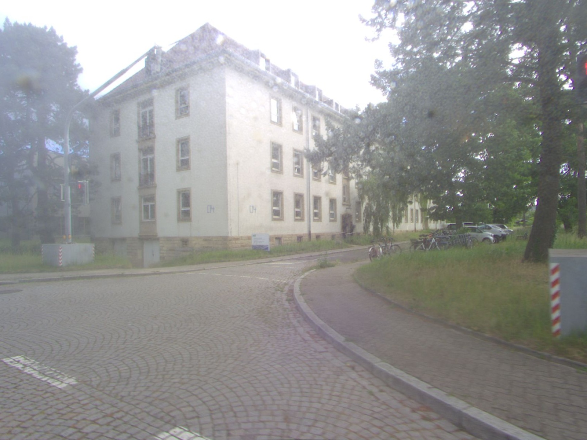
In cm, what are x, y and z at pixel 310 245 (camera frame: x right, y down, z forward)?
(123, 173, 2509)

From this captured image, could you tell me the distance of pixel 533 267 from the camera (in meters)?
10.2

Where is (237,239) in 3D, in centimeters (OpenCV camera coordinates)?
(-364, 125, 2340)

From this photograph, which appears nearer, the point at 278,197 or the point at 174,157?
the point at 174,157

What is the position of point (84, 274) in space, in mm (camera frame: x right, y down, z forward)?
(-7605, 1910, 13199)

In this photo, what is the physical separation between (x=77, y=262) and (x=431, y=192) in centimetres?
2129

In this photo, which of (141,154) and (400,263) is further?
(141,154)

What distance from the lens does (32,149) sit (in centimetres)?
2780

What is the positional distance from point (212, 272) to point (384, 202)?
26359 millimetres

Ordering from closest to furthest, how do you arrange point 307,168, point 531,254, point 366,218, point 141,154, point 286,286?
point 286,286 < point 531,254 < point 141,154 < point 307,168 < point 366,218

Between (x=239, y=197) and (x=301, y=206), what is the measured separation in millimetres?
7742

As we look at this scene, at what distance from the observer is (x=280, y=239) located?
27.5 m

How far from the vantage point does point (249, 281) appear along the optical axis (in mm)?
10932

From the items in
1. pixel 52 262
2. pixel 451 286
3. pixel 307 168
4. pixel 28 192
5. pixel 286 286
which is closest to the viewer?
pixel 451 286

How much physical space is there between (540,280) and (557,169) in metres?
4.41

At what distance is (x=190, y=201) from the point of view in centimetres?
2478

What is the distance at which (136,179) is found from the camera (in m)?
28.5

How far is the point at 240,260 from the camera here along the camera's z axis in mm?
18333

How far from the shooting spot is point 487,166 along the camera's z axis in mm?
21197

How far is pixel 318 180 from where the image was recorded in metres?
32.3

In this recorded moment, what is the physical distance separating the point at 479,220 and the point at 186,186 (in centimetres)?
1977

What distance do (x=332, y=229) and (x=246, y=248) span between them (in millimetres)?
12349

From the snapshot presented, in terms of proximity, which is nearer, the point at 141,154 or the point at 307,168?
the point at 141,154
